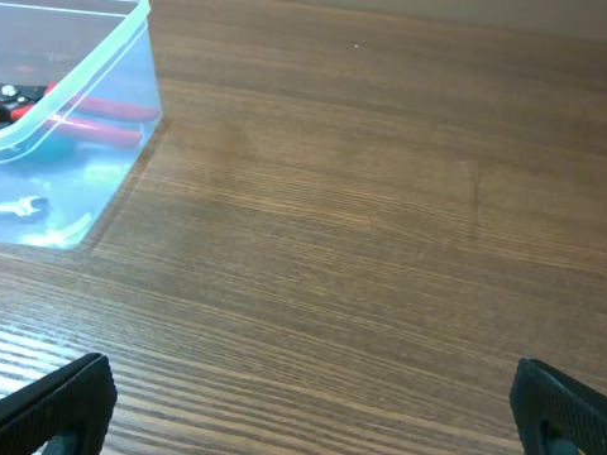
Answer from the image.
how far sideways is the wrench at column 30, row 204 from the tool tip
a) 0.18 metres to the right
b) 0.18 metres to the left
b) 0.18 metres to the left
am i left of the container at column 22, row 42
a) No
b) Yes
a) No
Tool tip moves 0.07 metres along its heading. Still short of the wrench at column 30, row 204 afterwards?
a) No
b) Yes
b) Yes
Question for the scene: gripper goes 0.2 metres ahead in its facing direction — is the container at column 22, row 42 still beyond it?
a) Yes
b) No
a) Yes
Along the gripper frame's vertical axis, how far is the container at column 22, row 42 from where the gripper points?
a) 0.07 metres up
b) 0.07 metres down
a) 0.07 metres up
